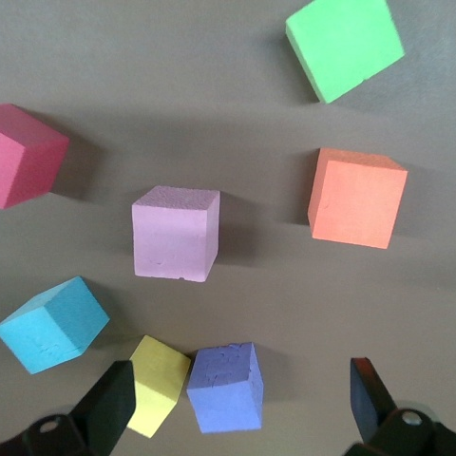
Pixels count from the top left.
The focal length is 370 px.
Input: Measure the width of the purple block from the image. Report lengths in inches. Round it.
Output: That'd be about 3 inches.
